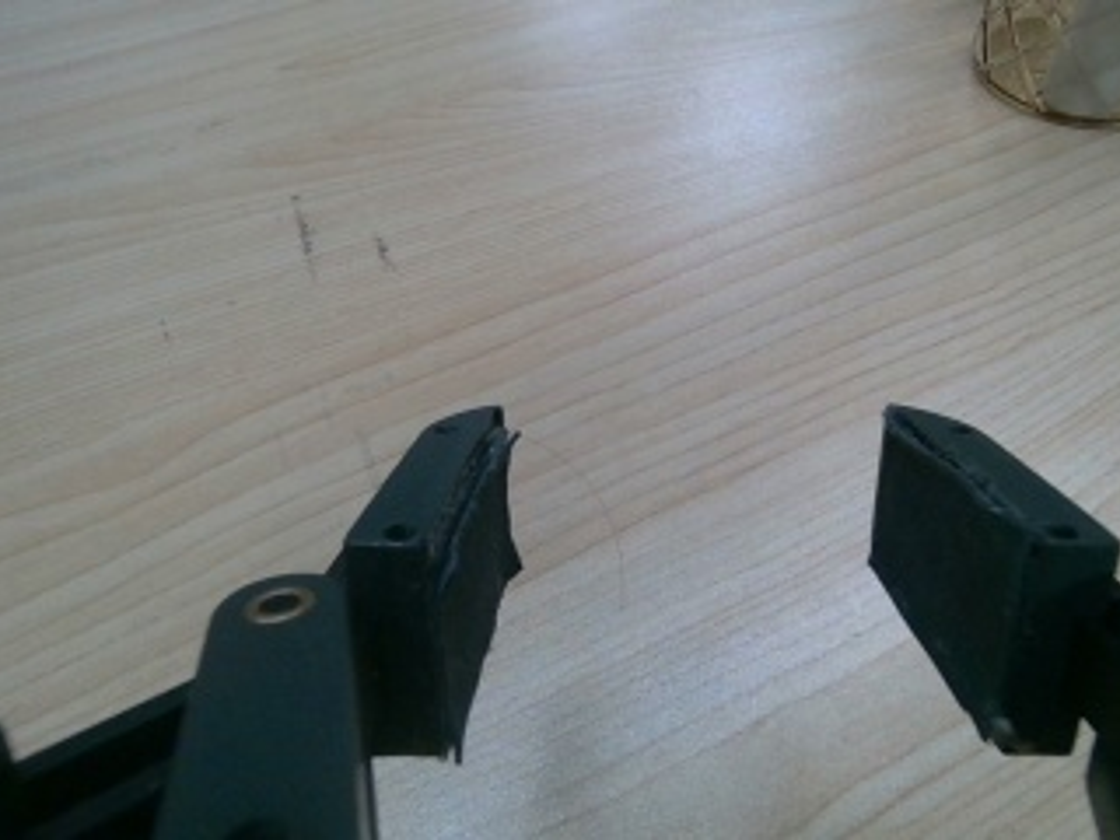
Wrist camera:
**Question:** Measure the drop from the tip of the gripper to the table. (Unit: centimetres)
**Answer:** The tips are 6 cm up.

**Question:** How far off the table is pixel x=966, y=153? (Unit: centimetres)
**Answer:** Its height is 0 cm.

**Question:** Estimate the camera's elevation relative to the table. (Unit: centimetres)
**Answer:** It's 15 cm up.

